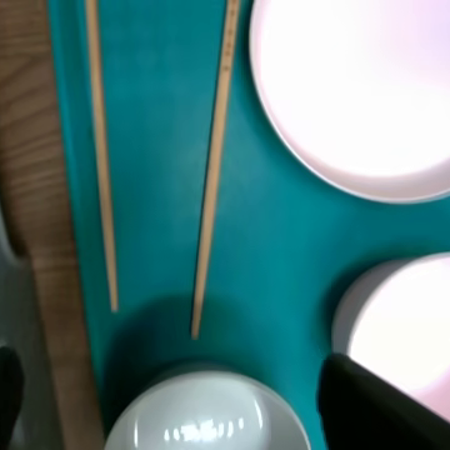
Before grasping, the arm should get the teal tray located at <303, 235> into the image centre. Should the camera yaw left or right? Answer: Right.
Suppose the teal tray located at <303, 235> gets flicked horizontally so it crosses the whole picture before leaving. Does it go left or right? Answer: Left.
